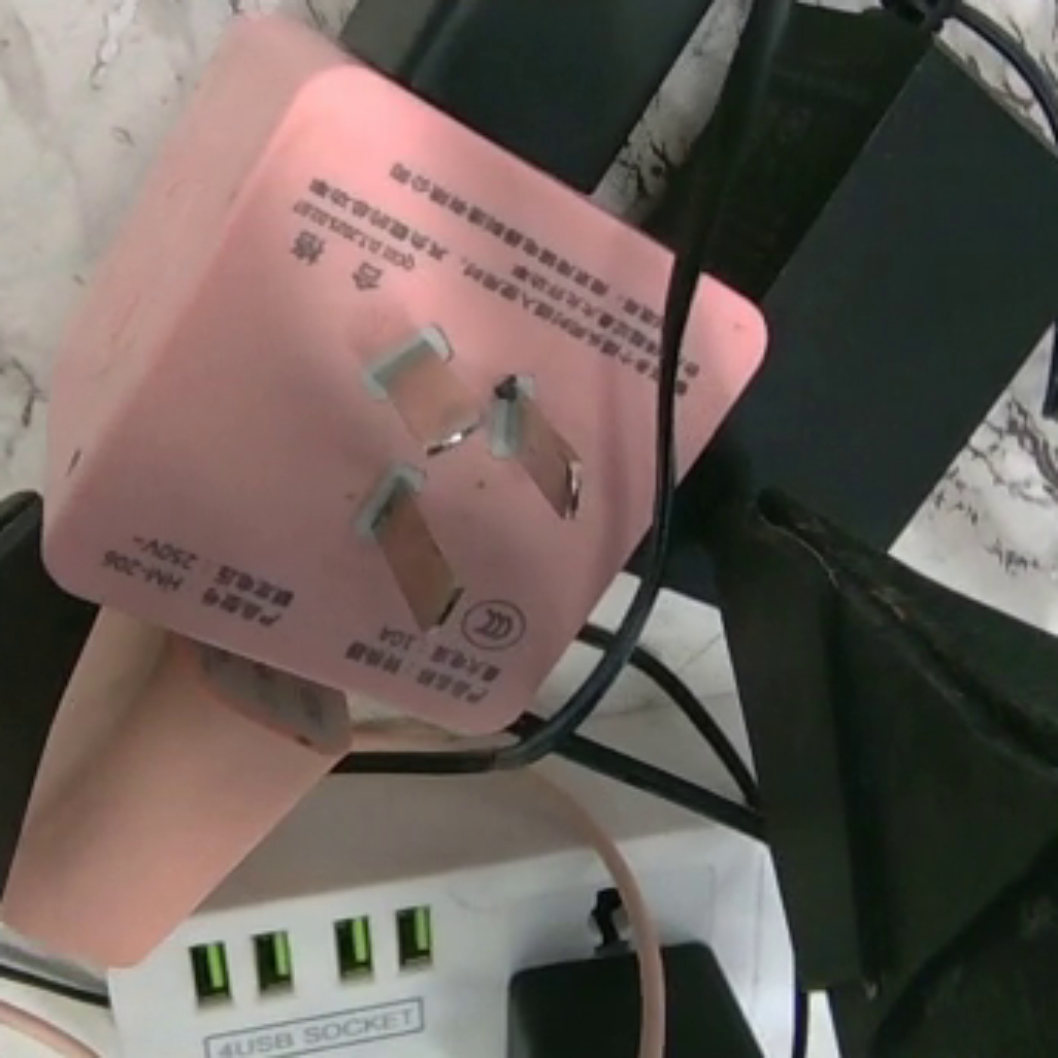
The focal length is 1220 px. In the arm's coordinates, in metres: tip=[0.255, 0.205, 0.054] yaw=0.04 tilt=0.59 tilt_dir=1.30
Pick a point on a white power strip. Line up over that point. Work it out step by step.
White power strip: pixel (412, 892)
Going straight down, the gripper lands at: (404, 520)
Error right in the image ~ 0.001 m
Error up in the image ~ -0.069 m
Image right, in the arm's axes = (cos(yaw), sin(yaw)) = (cos(0.04), sin(0.04)) = (0.999, 0.040)
Image up, in the arm's axes = (-sin(yaw), cos(yaw)) = (-0.040, 0.999)
Move = error right * image right + error up * image up = 0.001 * (0.999, 0.040) + (-0.069) * (-0.040, 0.999) = (0.004, -0.069) m
Goal = tip + move = (0.255, 0.205) + (0.004, -0.069) = (0.259, 0.136) m
Distance to move = sqrt(0.004**2 + (-0.069)**2) = 0.069 m
Lined up before the move (within 0.02 m)? 0.069 >= 0.02, so no
